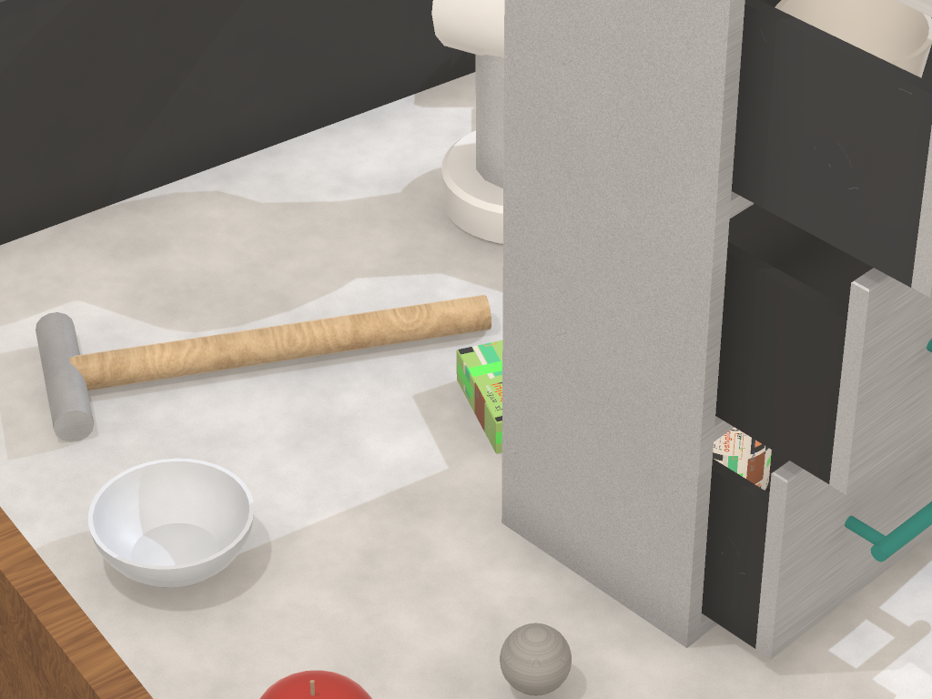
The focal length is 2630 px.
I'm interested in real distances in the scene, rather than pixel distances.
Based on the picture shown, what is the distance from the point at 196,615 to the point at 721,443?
1.129 feet

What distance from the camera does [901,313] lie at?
4.600ft

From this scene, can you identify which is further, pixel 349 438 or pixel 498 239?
pixel 498 239

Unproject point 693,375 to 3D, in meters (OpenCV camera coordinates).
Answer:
(0.128, 0.015, 1.476)

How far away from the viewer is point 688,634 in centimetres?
159.4

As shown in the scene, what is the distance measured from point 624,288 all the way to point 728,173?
12.3cm

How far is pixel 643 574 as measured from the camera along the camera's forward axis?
1.599 meters

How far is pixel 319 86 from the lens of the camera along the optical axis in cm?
202.6

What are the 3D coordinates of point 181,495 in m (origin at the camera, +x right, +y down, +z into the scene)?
(-0.183, 0.094, 1.688)

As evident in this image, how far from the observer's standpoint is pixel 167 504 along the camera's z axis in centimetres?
168.7

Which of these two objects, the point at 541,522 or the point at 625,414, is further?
the point at 541,522

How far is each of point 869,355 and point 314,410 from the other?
1.636 feet

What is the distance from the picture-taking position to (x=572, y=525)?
5.353 feet

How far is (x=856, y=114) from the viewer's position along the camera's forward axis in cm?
131.6

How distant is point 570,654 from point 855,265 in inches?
11.78

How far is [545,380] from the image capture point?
1583 mm

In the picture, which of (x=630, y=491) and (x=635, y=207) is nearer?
(x=635, y=207)
